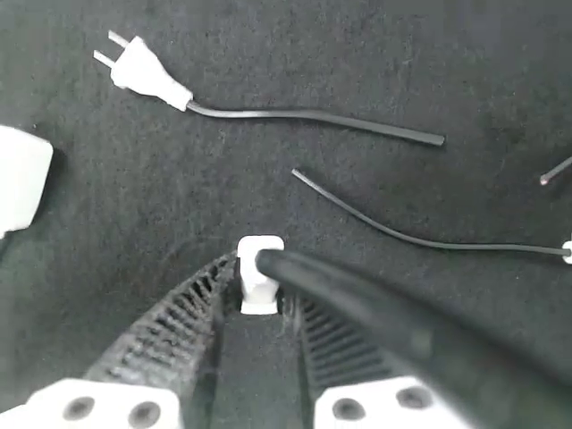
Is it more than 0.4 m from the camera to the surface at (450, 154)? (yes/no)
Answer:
no
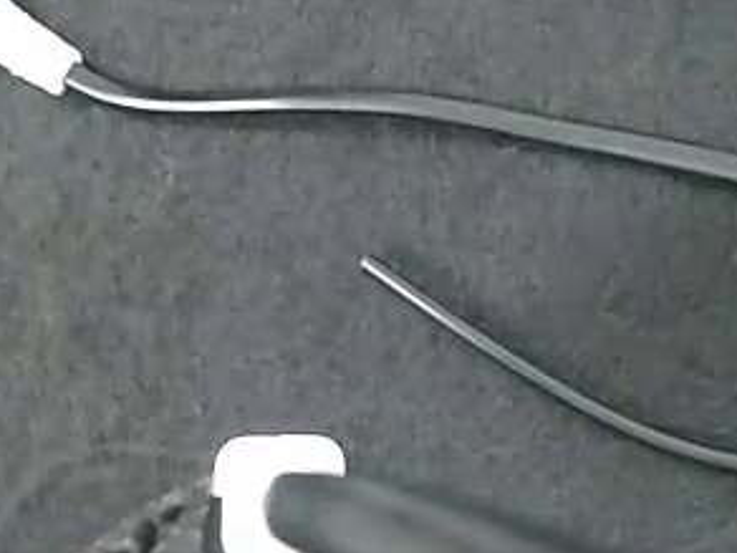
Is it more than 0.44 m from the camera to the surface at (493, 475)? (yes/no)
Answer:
no
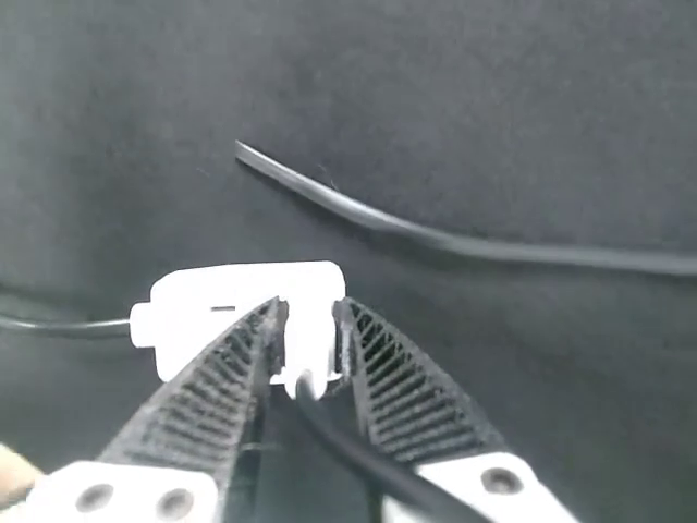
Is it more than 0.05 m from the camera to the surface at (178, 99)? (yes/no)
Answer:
yes
